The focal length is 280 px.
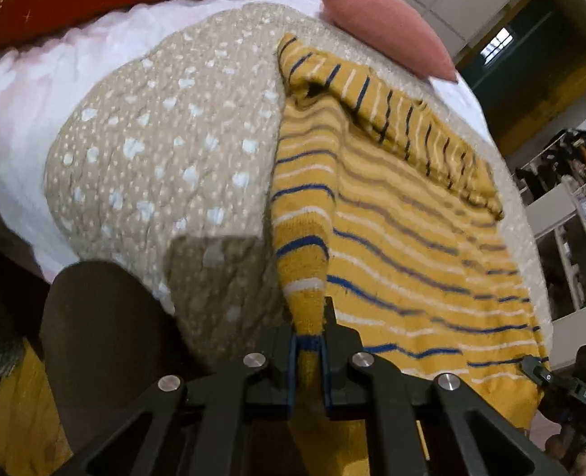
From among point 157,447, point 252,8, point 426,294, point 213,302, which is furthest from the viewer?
point 252,8

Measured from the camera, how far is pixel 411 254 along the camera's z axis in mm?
214

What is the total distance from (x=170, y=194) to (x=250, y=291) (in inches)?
3.40

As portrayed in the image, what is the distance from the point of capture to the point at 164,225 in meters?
0.178

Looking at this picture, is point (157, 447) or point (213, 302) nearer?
point (157, 447)

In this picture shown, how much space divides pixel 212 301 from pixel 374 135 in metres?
0.245

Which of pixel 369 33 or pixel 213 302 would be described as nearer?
pixel 213 302

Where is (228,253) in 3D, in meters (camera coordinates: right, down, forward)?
(-0.044, 0.011, 0.183)

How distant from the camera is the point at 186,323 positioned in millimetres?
163

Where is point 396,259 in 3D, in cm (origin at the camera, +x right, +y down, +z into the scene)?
(7.7, 1.6, 19.8)

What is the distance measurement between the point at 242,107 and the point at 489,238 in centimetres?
35.1

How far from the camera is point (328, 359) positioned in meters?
0.079

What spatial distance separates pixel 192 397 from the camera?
0.065 meters

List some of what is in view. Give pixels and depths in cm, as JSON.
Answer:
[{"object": "sweater", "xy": [400, 236], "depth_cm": 21.9}, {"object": "pink pillow", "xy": [389, 29], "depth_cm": 49.4}]

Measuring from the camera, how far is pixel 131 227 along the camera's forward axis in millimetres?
175

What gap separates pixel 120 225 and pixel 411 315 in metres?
0.216

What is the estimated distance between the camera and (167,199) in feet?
0.580

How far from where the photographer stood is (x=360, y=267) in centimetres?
17.1
